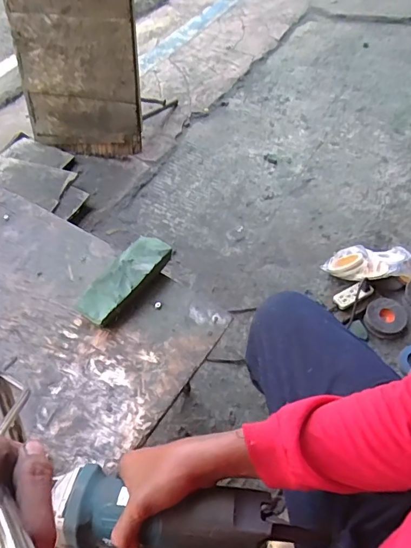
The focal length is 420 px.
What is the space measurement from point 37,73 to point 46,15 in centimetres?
18.9

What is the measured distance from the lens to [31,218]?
2.684 feet

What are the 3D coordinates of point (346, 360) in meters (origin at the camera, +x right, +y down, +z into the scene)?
(0.179, 0.110, 0.538)

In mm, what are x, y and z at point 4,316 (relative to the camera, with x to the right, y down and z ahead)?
(-331, 71, 695)

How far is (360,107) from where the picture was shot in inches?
65.54

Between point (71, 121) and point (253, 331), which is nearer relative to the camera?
point (253, 331)

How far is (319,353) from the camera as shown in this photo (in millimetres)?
547

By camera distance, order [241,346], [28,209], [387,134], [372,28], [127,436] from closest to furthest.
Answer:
[127,436]
[28,209]
[241,346]
[387,134]
[372,28]

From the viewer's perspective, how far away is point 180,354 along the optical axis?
2.117 feet

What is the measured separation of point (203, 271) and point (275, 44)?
1273 millimetres

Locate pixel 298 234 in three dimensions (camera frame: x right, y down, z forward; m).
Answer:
(0.292, -0.123, 1.327)

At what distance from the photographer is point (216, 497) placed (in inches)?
15.81

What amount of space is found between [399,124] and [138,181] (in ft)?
3.318

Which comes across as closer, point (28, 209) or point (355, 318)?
point (28, 209)

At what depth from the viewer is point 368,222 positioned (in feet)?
4.382

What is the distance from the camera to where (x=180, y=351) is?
64.8 cm

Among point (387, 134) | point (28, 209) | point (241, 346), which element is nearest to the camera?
point (28, 209)

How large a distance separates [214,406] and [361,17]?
2.047m

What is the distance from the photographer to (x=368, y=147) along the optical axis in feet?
5.071

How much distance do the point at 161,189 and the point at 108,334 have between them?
0.870 m

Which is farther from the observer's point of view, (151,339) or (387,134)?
(387,134)

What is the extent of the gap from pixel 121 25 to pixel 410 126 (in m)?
1.080

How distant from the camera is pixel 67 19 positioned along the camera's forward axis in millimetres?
1256
